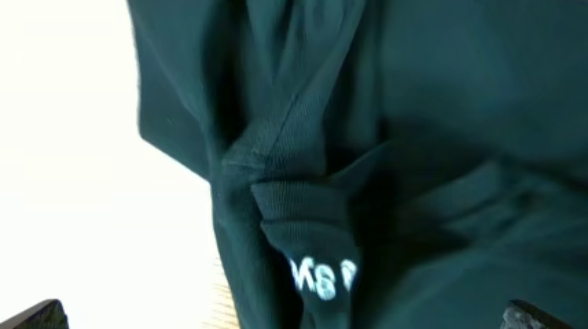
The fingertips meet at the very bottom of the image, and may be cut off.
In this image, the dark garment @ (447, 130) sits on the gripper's right.
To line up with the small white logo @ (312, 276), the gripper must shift right.
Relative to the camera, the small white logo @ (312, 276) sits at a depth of 235 mm.
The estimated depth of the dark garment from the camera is 218 mm.
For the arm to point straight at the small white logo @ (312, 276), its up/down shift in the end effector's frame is 84 mm down.
